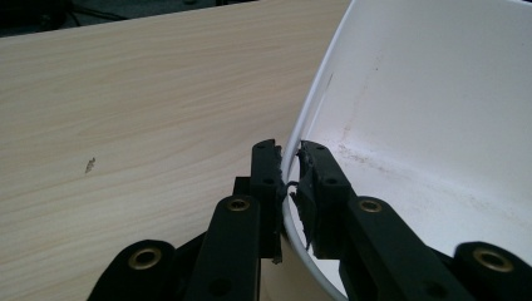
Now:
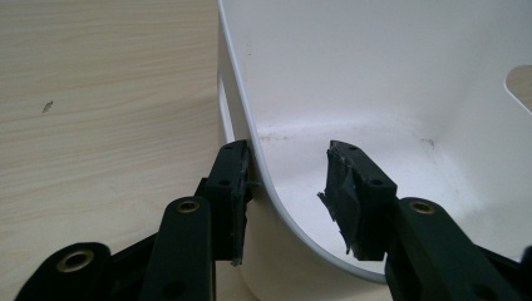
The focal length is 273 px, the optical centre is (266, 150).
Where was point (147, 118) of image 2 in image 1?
[195, 174]
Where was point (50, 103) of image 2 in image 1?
[93, 160]
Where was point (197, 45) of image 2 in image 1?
[240, 76]
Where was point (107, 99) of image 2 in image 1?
[150, 152]
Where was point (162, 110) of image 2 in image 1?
[210, 163]
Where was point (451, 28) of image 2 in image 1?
out of view
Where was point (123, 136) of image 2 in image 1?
[171, 198]
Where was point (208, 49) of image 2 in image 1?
[253, 80]
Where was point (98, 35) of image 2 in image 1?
[135, 72]
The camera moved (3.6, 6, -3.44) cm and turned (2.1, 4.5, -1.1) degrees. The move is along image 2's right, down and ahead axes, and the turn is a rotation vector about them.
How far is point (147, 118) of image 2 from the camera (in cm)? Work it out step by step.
Same point in image 1: (195, 174)
Lens distortion: small
With the camera's turn undone = (195, 174) rotated by (-2.1, -4.5, 1.1) degrees = (171, 183)
Disparity in y = 183 - 118 = 65 px
Pixels from centre = 183 - 150 = 33 px
Depth = (focal length * move down - pixels from centre * move ahead) / disparity = (273 * 6 - 33 * (-3.44)) / 65 = (1638 - (-113.52)) / 65 = 1751.52 / 65 = 26.9 cm
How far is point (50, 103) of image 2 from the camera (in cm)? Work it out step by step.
Same point in image 1: (93, 160)
Lens distortion: small
With the camera's turn undone = (93, 160) rotated by (-2.1, -4.5, 1.1) degrees = (61, 167)
Disparity in y = 167 - 103 = 64 px
Pixels from centre = 167 - 150 = 17 px
Depth = (focal length * move down - pixels from centre * move ahead) / disparity = (273 * 6 - 17 * (-3.44)) / 64 = (1638 - (-58.48)) / 64 = 1696.48 / 64 = 26.5 cm
